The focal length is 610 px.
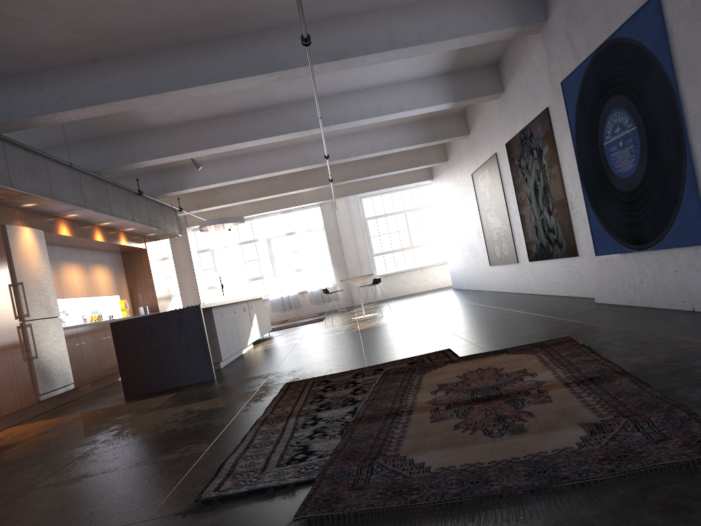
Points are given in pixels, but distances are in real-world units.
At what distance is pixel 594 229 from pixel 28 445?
6293 mm

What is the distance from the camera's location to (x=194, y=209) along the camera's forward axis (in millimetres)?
15689

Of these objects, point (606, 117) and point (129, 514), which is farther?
point (606, 117)

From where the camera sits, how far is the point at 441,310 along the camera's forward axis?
1132 cm

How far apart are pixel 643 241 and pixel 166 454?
188 inches

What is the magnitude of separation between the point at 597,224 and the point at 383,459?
511 cm

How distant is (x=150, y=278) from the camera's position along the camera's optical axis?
13045mm

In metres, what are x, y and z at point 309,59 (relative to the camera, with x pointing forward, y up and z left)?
(6.40, 2.29, 0.71)

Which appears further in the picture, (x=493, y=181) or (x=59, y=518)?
(x=493, y=181)

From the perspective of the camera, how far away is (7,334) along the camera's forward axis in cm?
726

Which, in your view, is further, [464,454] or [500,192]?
[500,192]

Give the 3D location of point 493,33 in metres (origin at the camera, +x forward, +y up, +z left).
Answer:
(7.36, 2.94, -1.43)

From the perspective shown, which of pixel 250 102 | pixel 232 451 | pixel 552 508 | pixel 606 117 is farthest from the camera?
pixel 250 102

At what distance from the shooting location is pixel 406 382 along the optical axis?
462 cm

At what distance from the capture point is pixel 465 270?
16.7m

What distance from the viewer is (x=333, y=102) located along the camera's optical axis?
33.0ft

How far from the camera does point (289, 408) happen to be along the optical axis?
4.56 meters

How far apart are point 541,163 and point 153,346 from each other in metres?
6.06

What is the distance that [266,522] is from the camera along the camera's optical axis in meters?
2.40

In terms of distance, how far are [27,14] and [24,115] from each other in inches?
62.7

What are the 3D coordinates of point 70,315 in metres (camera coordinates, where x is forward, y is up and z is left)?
(10.67, -0.69, 5.38)

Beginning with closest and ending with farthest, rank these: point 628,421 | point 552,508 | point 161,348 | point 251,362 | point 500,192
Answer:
point 552,508, point 628,421, point 161,348, point 251,362, point 500,192

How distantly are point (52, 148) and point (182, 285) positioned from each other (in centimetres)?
886
